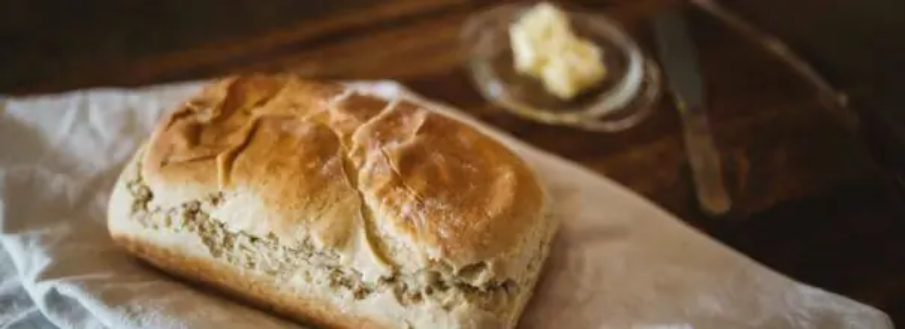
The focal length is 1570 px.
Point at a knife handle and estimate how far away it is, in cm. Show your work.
Position in the image: (703, 160)
Edges: (682, 102), (718, 214)
Apparent size = √((718 − 682)² + (214 − 102)²) = 118 px
True size ≈ 7.6 cm
Depth = focal length × true size ÷ apparent size = 1570 × 7.6 ÷ 118 = 101.1 cm
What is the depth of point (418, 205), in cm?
84.1
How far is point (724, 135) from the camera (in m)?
1.048
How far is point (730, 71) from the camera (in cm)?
110.0
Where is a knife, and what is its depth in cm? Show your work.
Position in the image: (691, 109)
Edges: (666, 11), (718, 214)
Apparent size = √((718 − 666)² + (214 − 11)²) = 210 px
True size ≈ 14.2 cm
Depth = focal length × true size ÷ apparent size = 1570 × 14.2 ÷ 210 = 106.2 cm
